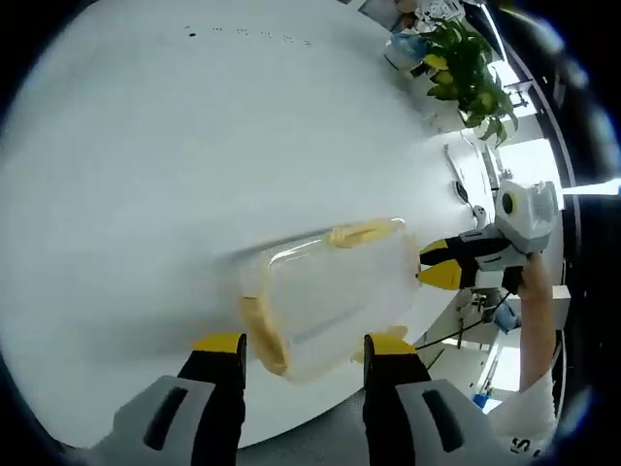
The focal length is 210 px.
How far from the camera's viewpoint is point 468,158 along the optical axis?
69.5cm

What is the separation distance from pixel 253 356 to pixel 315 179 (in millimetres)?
206

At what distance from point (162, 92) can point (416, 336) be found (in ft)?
1.82

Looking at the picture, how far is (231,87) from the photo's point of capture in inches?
7.13

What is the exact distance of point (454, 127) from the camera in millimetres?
386

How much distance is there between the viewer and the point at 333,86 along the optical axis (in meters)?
0.26

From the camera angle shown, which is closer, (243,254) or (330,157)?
(243,254)

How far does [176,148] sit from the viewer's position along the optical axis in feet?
0.50

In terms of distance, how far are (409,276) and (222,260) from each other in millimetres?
191

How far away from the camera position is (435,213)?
390 mm

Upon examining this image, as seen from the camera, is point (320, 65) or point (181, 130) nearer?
point (181, 130)

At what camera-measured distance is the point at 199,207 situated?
0.542 ft

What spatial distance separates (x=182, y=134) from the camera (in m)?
0.16

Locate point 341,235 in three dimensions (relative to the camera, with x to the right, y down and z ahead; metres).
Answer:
(0.025, -0.004, 0.148)

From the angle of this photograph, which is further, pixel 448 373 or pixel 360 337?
pixel 448 373

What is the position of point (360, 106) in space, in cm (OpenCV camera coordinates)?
(9.2, -23.2, 29.1)

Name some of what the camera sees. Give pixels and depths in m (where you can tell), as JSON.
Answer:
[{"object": "potted plant", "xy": [466, 68]}, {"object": "yellow latch", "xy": [361, 232]}, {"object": "white counter", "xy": [146, 194], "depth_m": 0.139}, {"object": "clear container", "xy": [335, 296]}]

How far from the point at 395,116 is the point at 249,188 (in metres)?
0.36
